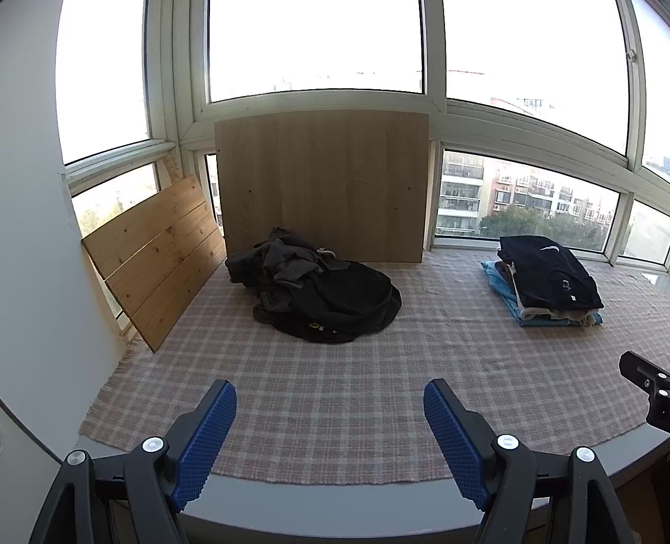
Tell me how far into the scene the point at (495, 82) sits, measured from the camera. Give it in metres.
0.654 m

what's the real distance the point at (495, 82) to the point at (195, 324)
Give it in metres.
1.020 m

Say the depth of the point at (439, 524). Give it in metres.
0.241 m

